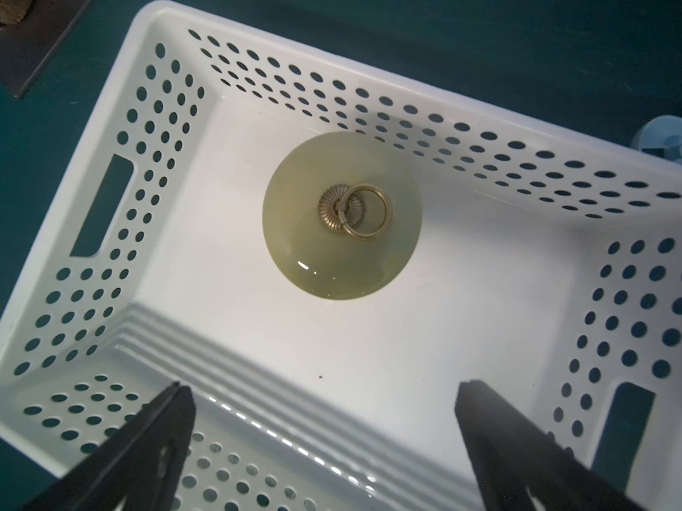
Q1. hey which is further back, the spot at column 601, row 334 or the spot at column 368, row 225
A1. spot at column 601, row 334

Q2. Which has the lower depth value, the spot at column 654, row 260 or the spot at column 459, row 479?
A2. spot at column 654, row 260

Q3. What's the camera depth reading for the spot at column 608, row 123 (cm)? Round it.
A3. 22

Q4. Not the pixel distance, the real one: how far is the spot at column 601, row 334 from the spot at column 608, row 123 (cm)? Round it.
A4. 14

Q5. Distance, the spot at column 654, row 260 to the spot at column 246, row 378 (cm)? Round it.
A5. 27

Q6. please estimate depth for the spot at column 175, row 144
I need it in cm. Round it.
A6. 21

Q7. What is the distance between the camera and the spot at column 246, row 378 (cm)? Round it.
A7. 22

